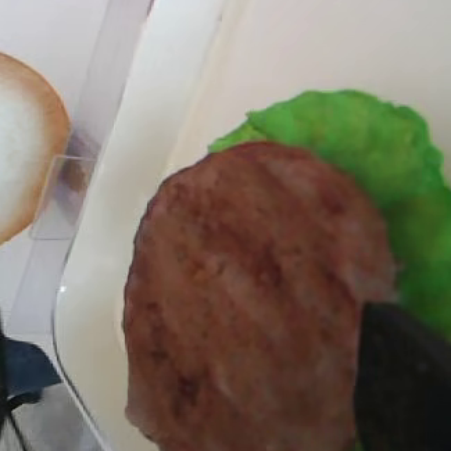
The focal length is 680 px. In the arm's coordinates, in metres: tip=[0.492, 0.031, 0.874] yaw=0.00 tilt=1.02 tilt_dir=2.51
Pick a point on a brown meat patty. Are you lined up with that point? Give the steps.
Brown meat patty: at (253, 400)
Spot straight below the gripper: (304, 342)
Error right in the picture ~ -0.011 m
Error up in the picture ~ -0.012 m
Picture right, in the arm's axes = (cos(yaw), sin(yaw)) = (cos(0.00), sin(0.00)) = (1.000, 0.000)
Picture up, in the arm's axes = (-sin(yaw), cos(yaw)) = (0.000, 1.000)
Move = error right * picture right + error up * picture up = -0.011 * (1.000, 0.000) + (-0.012) * (0.000, 1.000) = (-0.011, -0.012) m
New position = tip + move = (0.492, 0.031) + (-0.011, -0.012) = (0.481, 0.019) m
Distance to move = sqrt((-0.011)**2 + (-0.012)**2) = 0.016 m
Lined up (within 0.02 m)? 0.016 < 0.02, so yes
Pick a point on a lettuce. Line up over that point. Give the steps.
Lettuce: at (450, 247)
Spot straight below the gripper: (304, 342)
Error right in the picture ~ 0.018 m
Error up in the picture ~ 0.021 m
Picture right, in the arm's axes = (cos(yaw), sin(yaw)) = (cos(0.00), sin(0.00)) = (1.000, 0.000)
Picture up, in the arm's axes = (-sin(yaw), cos(yaw)) = (0.000, 1.000)
Move = error right * picture right + error up * picture up = 0.018 * (1.000, 0.000) + 0.021 * (0.000, 1.000) = (0.018, 0.021) m
New position = tip + move = (0.492, 0.031) + (0.018, 0.021) = (0.510, 0.052) m
Distance to move = sqrt(0.018**2 + 0.021**2) = 0.028 m
Lined up before the move (within 0.02 m)? 0.028 >= 0.02, so no
